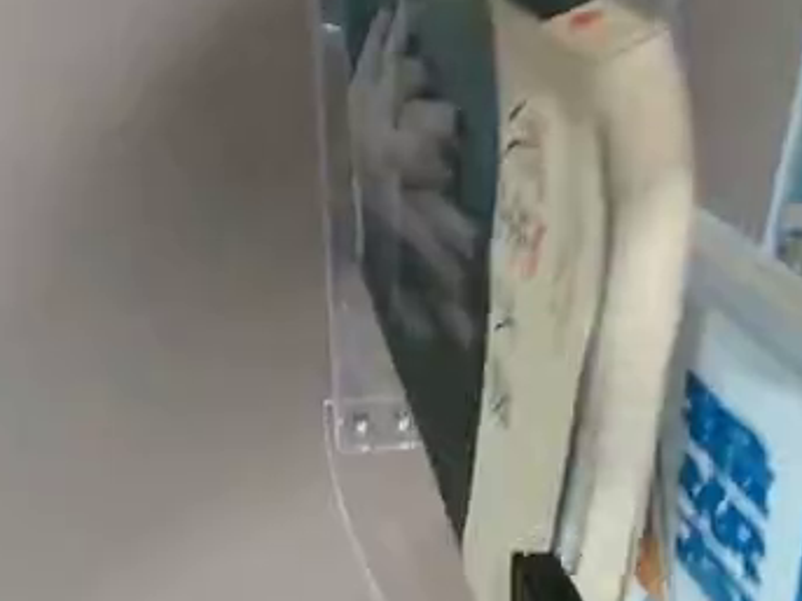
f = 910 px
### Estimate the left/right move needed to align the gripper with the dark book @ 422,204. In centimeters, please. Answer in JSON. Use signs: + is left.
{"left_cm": -4.4}

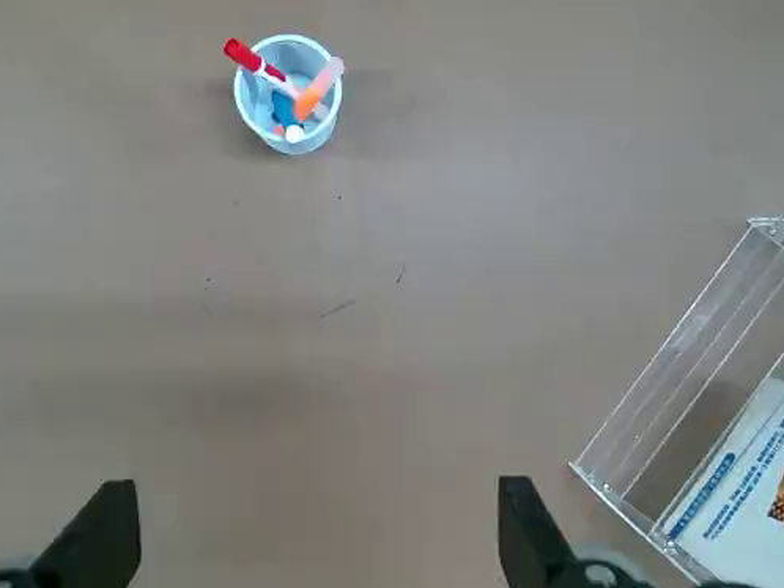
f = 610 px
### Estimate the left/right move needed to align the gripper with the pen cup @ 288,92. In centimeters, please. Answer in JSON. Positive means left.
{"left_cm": 5.4}

